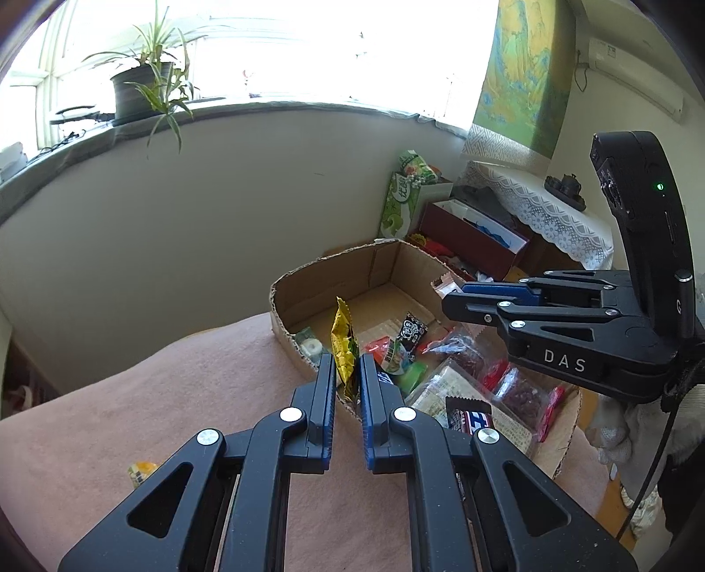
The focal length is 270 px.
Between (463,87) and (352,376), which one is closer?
(352,376)

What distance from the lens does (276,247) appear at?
0.69 metres

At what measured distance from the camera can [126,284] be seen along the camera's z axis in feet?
1.50

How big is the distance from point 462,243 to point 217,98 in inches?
44.48

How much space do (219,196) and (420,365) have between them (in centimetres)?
51.2

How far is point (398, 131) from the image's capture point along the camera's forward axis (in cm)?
68.1

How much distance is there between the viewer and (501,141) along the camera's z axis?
37.65 inches

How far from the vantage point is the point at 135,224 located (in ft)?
1.34

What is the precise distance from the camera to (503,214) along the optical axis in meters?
0.89

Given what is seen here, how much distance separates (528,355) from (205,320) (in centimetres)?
74.7

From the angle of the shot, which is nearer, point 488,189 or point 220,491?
point 220,491

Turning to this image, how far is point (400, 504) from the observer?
150 mm

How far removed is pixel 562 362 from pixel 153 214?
0.62 meters

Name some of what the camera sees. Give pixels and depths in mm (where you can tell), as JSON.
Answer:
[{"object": "small yellow sweet", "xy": [141, 469]}, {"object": "pink cloth", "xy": [154, 418], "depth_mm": 165}, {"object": "yellow snack packet", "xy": [344, 348], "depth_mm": 114}, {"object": "cardboard box", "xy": [309, 288], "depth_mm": 252}]

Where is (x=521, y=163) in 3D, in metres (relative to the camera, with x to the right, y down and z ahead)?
(1.002, -0.740, 1.198)

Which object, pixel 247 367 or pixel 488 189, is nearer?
pixel 247 367

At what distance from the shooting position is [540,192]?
828 mm

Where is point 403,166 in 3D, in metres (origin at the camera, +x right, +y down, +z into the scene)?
(0.169, -0.379, 0.741)
